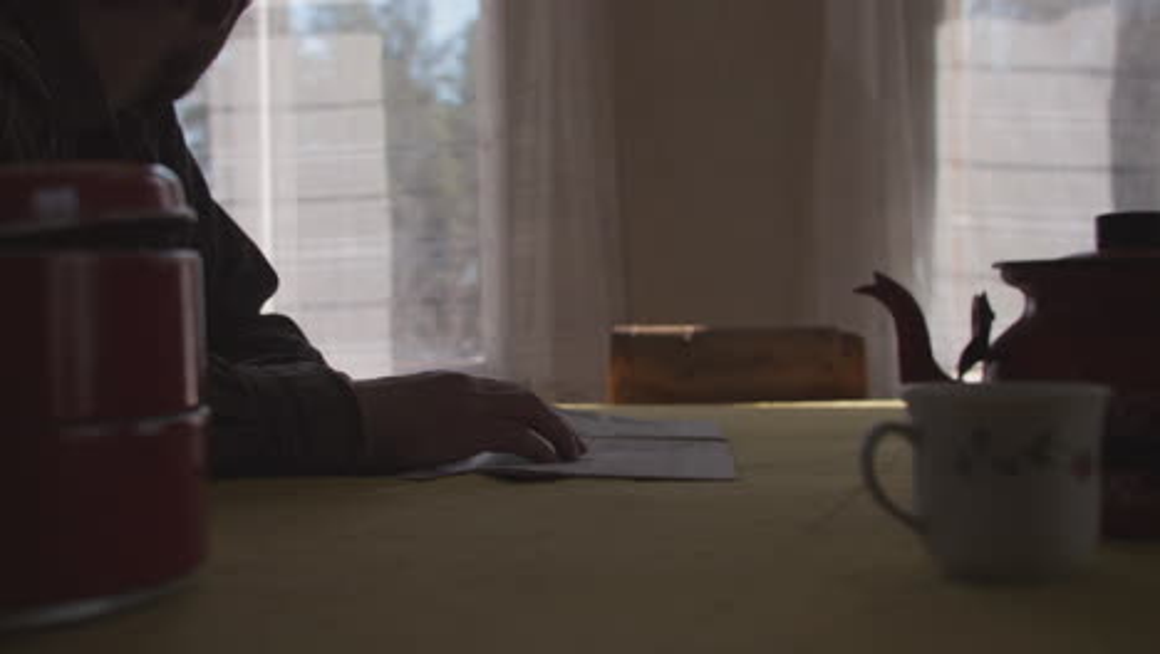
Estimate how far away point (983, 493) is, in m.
0.45
